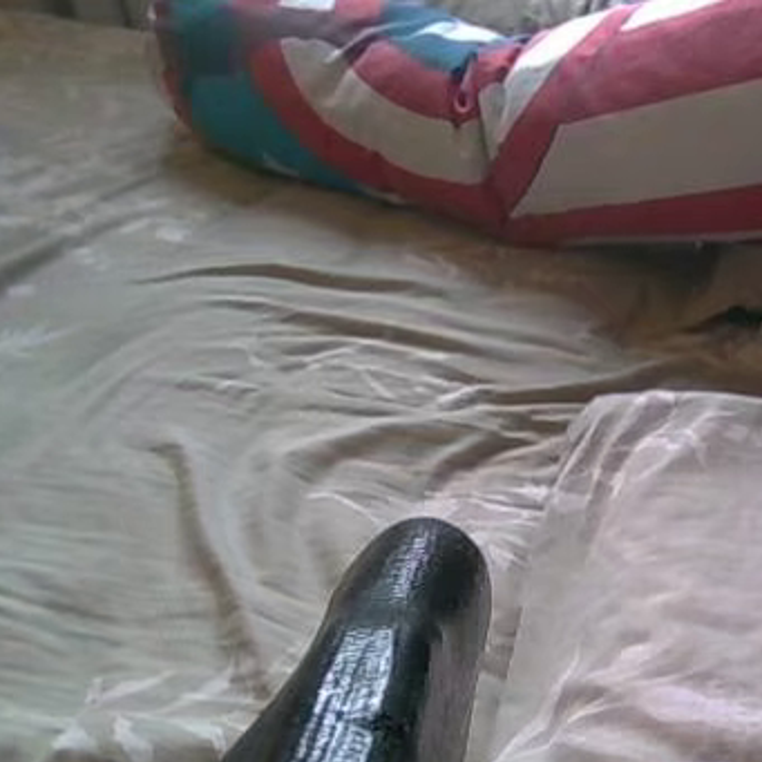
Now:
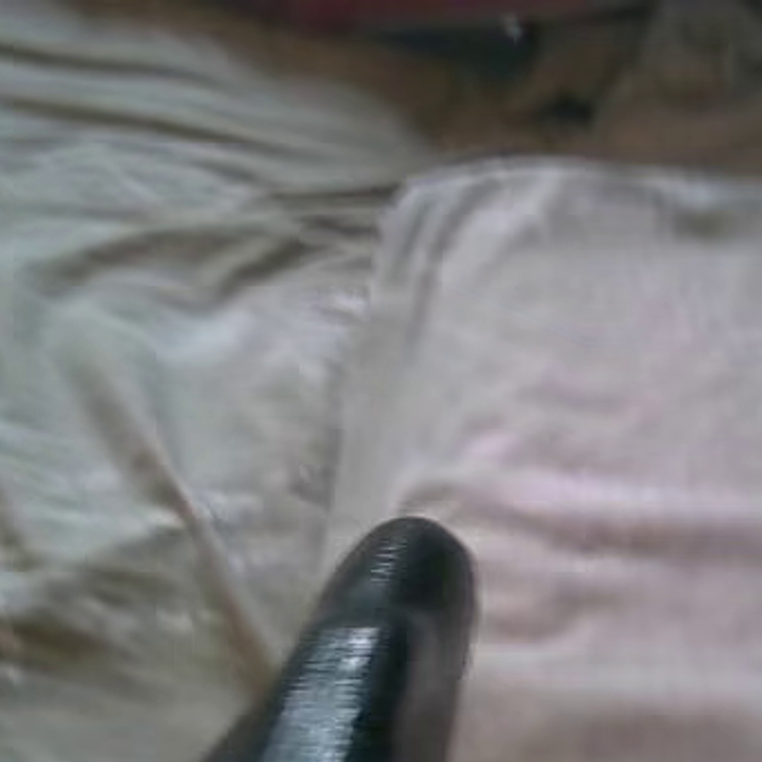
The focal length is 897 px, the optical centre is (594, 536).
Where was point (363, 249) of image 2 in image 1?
[552, 443]
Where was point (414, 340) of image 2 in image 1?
[586, 546]
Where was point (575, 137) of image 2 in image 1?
[744, 344]
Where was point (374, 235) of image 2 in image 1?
[563, 433]
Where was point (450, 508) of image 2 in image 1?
[598, 708]
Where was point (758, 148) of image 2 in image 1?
out of view
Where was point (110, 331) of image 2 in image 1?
[347, 512]
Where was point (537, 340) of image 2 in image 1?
[686, 559]
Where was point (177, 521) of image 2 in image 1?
hidden
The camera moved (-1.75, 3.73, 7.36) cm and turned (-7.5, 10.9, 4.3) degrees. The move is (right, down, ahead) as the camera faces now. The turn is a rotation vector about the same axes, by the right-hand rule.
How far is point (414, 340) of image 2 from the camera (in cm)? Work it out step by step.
Match in image 1: (586, 546)
Lens distortion: small
Without the rotation = (586, 546) rotated by (7.5, -10.9, -4.3) degrees = (408, 434)
Disparity in y = 434 − 340 = 94 px
Pixels from centre = 434 − 536 = -102 px
Depth = (focal length × move down − pixels from centre × move ahead) ÷ disparity = (897 × 3.73 − (-102) × 7.36) ÷ 94 = (3345.81 − (-750.72)) ÷ 94 = 4096.53 ÷ 94 = 43.6 cm
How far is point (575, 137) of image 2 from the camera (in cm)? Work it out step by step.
Match in image 1: (744, 344)
Lens distortion: small
Without the rotation = (744, 344) rotated by (7.5, -10.9, -4.3) degrees = (555, 215)
Disparity in y = 215 − 137 = 78 px
Pixels from centre = 215 − 536 = -321 px
Depth = (focal length × move down − pixels from centre × move ahead) ÷ disparity = (897 × 3.73 − (-321) × 7.36) ÷ 78 = (3345.81 − (-2362.56)) ÷ 78 = 5708.37 ÷ 78 = 73.2 cm
